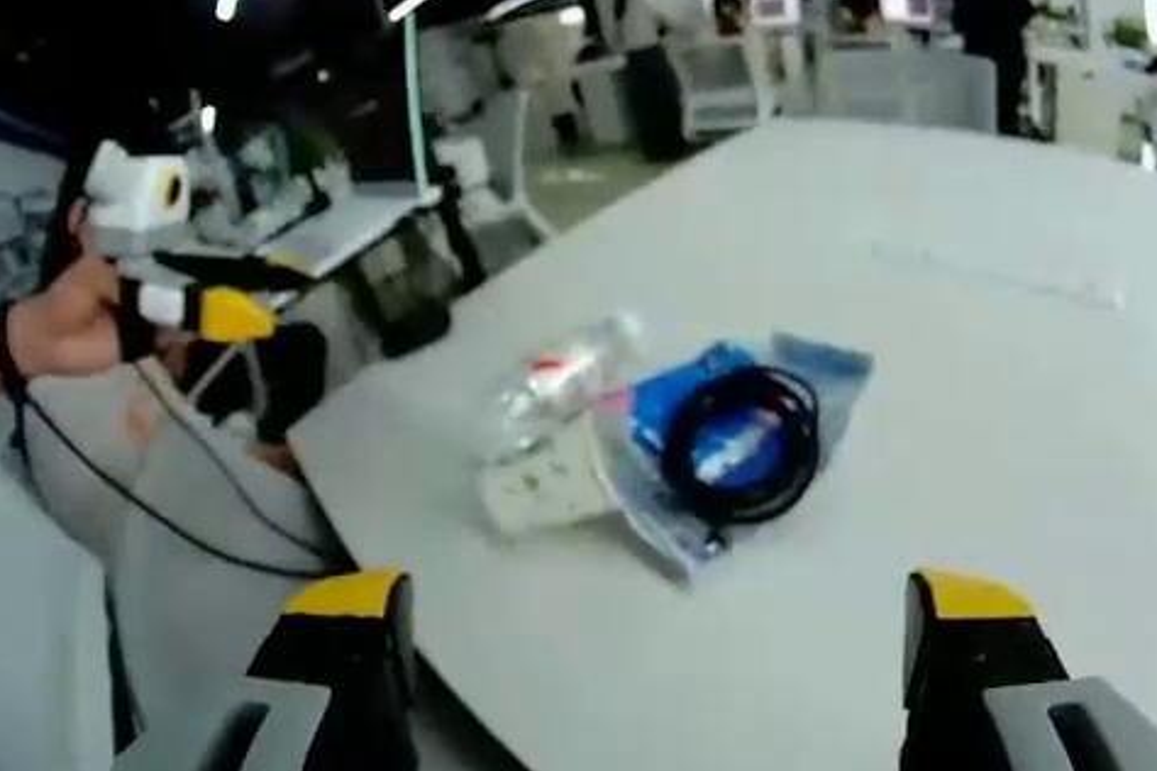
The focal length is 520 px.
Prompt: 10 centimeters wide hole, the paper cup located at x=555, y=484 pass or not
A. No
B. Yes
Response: B.

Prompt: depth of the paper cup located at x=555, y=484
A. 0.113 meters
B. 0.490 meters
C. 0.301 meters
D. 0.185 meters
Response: C.

